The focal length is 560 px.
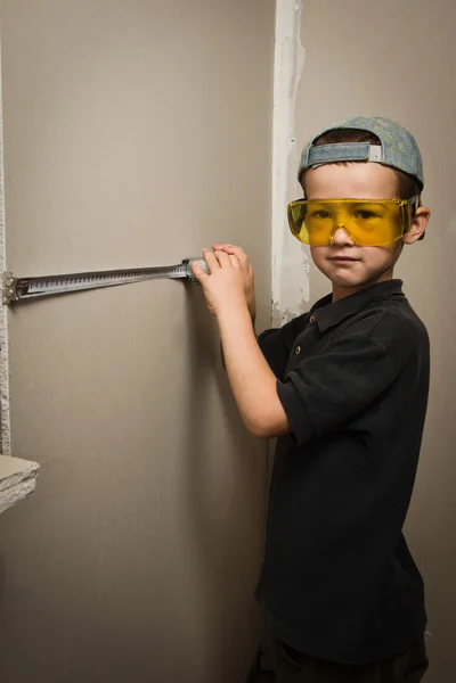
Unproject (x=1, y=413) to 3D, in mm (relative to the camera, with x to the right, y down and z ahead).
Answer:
(-216, 69, 532)

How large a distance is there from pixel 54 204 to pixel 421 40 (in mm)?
1127

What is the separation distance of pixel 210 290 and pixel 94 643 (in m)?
0.52

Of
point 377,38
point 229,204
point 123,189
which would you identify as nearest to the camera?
point 123,189

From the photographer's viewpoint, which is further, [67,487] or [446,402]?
[446,402]

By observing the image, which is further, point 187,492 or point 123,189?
point 187,492

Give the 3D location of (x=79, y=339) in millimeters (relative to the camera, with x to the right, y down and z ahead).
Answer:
(-169, -2, 632)

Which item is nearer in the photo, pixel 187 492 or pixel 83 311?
pixel 83 311

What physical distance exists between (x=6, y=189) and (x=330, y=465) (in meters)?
0.60

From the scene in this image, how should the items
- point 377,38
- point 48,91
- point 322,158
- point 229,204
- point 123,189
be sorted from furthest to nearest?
point 377,38
point 229,204
point 322,158
point 123,189
point 48,91

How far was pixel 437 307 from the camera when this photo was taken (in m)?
1.41

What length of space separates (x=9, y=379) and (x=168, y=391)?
37 cm

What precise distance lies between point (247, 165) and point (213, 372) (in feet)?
1.53

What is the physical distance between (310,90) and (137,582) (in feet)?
3.92

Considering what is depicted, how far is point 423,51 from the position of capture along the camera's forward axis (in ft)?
4.29

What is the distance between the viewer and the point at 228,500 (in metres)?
1.23

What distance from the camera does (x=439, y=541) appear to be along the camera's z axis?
1.51 m

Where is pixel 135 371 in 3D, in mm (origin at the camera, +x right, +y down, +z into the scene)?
(-127, 41, 763)

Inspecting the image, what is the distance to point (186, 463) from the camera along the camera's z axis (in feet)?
3.18

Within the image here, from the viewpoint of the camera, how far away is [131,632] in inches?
32.3

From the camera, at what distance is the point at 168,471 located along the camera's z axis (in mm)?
895

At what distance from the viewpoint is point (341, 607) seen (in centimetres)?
86

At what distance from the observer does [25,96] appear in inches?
20.2
